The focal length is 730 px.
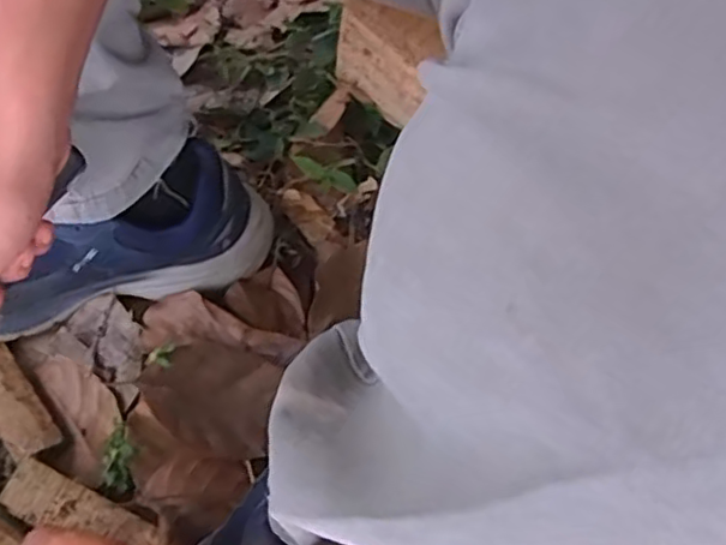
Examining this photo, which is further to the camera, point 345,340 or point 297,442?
point 345,340

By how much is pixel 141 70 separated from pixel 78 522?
284 millimetres

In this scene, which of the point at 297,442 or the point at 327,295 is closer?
the point at 297,442

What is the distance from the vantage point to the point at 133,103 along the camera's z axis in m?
0.436

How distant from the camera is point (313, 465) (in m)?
0.261

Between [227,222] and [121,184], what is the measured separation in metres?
0.087

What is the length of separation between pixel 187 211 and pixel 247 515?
0.651 ft

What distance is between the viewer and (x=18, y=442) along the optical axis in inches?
17.59

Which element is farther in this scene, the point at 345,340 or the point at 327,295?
the point at 327,295

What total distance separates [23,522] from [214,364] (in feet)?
0.515

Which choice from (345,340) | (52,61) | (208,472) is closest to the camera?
(52,61)

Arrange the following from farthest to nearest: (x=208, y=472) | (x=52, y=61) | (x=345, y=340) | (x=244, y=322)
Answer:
(x=244, y=322) > (x=208, y=472) > (x=345, y=340) > (x=52, y=61)

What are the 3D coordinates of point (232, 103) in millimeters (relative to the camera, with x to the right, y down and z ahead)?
(-117, -147, 632)

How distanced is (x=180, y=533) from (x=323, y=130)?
324mm

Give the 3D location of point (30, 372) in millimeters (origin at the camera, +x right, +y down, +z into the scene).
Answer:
(-242, 73, 494)

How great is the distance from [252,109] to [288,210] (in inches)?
4.21

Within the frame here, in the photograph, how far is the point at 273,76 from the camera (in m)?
0.648

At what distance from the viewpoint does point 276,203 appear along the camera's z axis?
0.591m

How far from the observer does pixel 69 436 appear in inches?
18.77

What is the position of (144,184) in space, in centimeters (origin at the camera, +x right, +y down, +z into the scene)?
(-14.2, -5.7, 45.6)

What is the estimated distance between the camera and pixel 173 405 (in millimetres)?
457

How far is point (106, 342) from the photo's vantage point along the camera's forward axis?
0.509 m

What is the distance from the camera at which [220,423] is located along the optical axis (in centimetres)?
47.5
